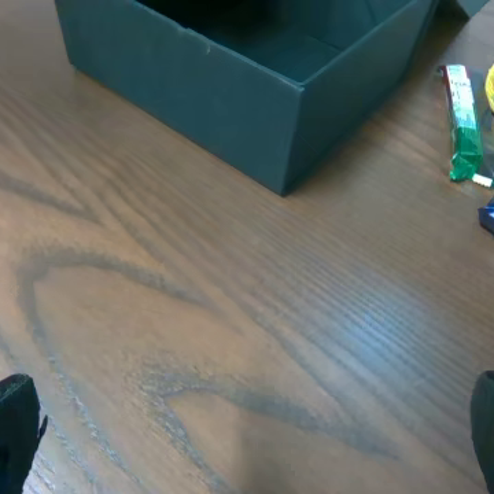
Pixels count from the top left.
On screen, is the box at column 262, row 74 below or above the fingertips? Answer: above
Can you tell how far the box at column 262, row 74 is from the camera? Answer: 0.221 meters
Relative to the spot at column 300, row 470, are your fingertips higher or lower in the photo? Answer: higher
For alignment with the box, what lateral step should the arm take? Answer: 0.006 meters right
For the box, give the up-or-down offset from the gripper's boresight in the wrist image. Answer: 0.056 meters up
